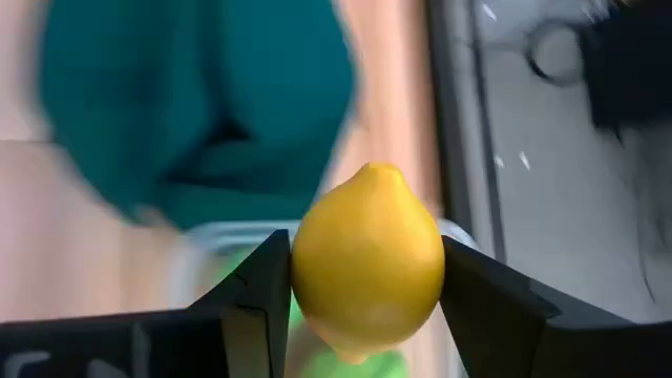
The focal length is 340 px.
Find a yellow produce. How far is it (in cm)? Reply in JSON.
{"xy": [368, 253], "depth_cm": 8.4}
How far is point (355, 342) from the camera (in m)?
0.09
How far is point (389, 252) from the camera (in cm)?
8.4
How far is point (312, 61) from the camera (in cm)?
20.6
